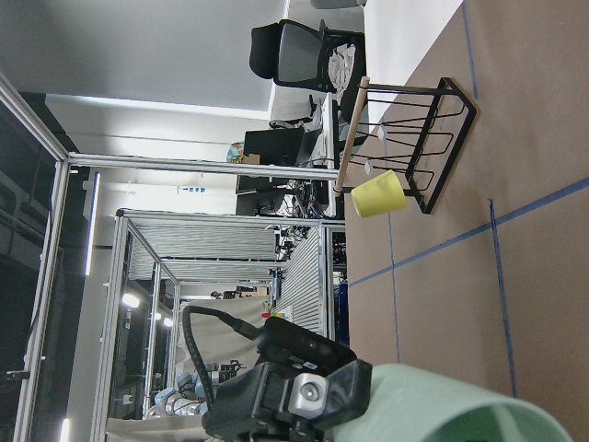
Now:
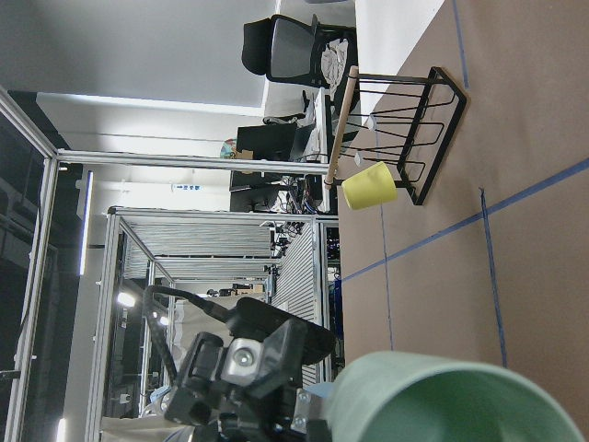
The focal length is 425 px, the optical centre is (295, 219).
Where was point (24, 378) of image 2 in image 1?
[33, 378]
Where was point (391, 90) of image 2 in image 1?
[399, 100]
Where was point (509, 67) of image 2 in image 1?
[519, 81]
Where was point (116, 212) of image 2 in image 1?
[124, 214]
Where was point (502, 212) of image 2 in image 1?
[510, 223]
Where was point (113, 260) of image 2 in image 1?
[121, 262]
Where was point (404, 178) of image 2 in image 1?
[412, 186]
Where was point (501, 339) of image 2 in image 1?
[508, 348]
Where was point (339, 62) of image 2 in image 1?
[346, 67]
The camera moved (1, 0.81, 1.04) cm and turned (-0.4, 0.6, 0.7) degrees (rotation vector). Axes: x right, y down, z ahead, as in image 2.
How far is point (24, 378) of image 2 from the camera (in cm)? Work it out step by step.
Match in image 1: (33, 378)
Lens distortion: small
With the camera's turn undone = (33, 378) rotated by (0.4, -0.6, -0.7) degrees = (29, 379)
Shift in x = 29 − 24 = 5 px, too small to triangulate
Depth ≈ 117.0 cm
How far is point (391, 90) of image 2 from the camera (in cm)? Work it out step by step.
Match in image 1: (399, 100)
Lens distortion: small
With the camera's turn undone = (399, 100) rotated by (0.4, -0.6, -0.7) degrees = (393, 96)
Shift in y = 96 − 90 = 6 px, too small to triangulate
Depth ≈ 99.7 cm
